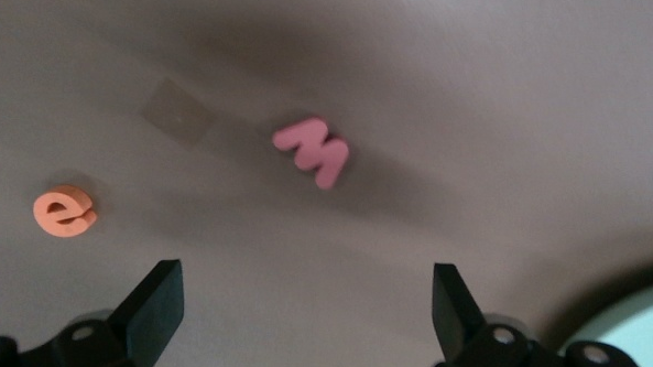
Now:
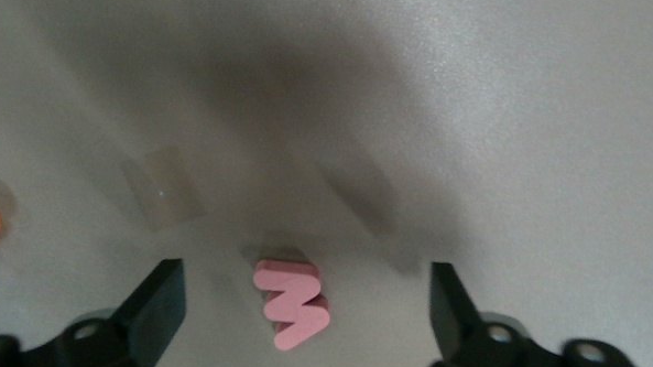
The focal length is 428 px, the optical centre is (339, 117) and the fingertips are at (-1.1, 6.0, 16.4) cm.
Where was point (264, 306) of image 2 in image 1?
[294, 161]
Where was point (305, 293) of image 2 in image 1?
[318, 136]
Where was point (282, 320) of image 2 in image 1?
[312, 165]
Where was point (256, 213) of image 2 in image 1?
[251, 97]
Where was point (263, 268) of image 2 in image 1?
[278, 133]
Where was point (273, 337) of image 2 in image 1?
[313, 181]
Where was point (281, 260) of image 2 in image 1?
[290, 123]
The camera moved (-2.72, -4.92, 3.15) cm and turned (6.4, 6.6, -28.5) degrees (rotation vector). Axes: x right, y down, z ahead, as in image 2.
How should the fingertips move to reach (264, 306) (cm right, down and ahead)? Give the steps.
In image 1: (294, 161)
Lens distortion: small
Without the rotation = (294, 161) rotated by (-6.4, -6.6, 28.5) degrees = (216, 169)
Disparity in y = 169 − 306 = -137 px
Pixels from centre = 169 − 117 = 52 px
Depth = (focal length × move down − pixels from centre × move ahead) / disparity = (428 × (-4.92) − 52 × 3.15) / (-137) = (-2105.76 − 163.8) / (-137) = -2269.56 / (-137) = 16.6 cm
Right of the camera = (x − centre x) × depth / focal length = (264 − 339) × 16.6 / 428 = -2.9 cm
Down from the camera = (y − centre y) × depth / focal length = (306 − 117) × 16.6 / 428 = 7.3 cm
Offset = (right, down, depth) − fingertips = (-2.9, 7.3, 16.6) − (-1.1, 6.0, 16.4) = (-1.8, 1.3, 0.2) cm
Between the fingers? maybe
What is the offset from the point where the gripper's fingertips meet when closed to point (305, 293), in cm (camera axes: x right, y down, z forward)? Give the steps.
In image 1: (318, 136)
Lens distortion: small
Without the rotation = (318, 136) rotated by (-6.4, -6.6, 28.5) degrees = (251, 158)
Disparity in y = 158 − 293 = -135 px
Pixels from centre = 158 − 117 = 41 px
Depth = (focal length × move down − pixels from centre × move ahead) / disparity = (428 × (-4.92) − 41 × 3.15) / (-135) = (-2105.76 − 129.15) / (-135) = -2234.91 / (-135) = 16.6 cm
Right of the camera = (x − centre x) × depth / focal length = (305 − 339) × 16.6 / 428 = -1.3 cm
Down from the camera = (y − centre y) × depth / focal length = (293 − 117) × 16.6 / 428 = 6.8 cm
Offset = (right, down, depth) − fingertips = (-1.3, 6.8, 16.6) − (-1.1, 6.0, 16.4) = (-0.2, 0.8, 0.2) cm
Between the fingers? yes
